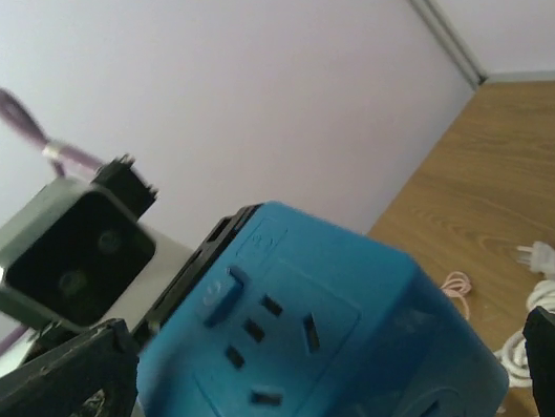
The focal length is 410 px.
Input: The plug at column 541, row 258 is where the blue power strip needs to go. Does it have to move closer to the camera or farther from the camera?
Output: farther
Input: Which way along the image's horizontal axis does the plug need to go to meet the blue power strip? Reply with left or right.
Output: left
